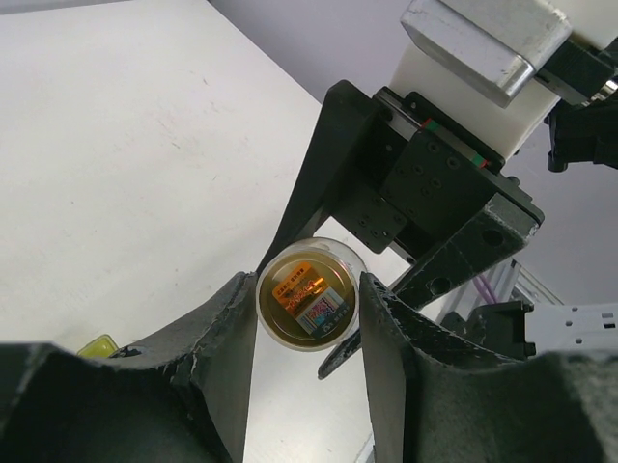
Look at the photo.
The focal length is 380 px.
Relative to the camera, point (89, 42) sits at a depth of 53.6cm.
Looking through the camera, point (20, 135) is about 42.1cm away.
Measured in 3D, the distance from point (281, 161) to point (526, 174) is 38.2cm.
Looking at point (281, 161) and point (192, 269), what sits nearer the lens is point (192, 269).
